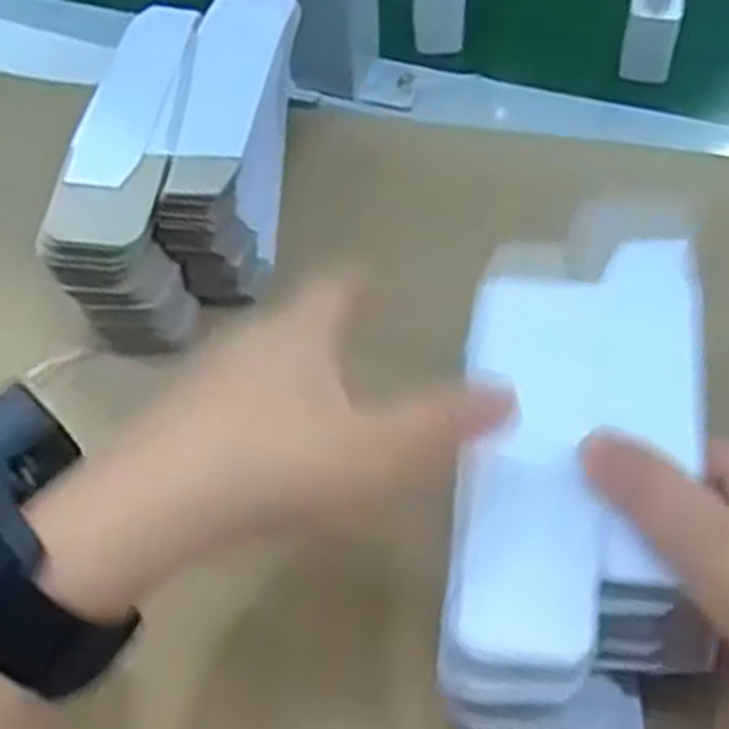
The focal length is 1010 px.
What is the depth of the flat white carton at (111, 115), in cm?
44.6
